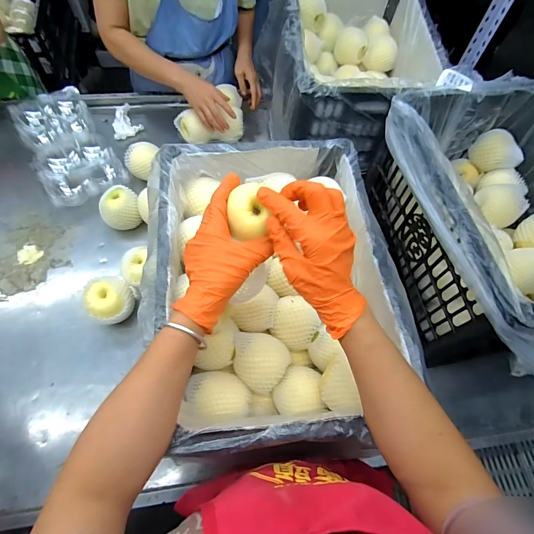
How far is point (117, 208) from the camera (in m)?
0.71
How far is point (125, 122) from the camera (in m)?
0.90
